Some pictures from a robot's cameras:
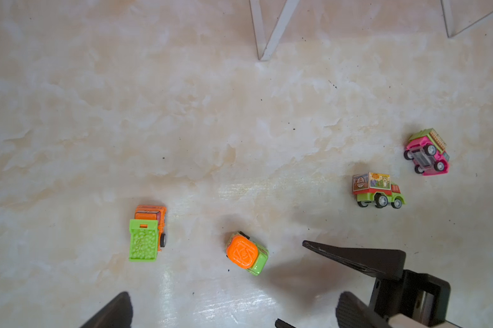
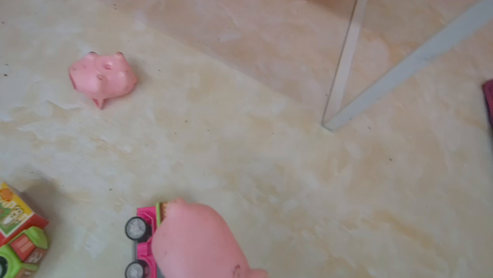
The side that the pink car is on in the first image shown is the right.
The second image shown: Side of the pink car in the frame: left.
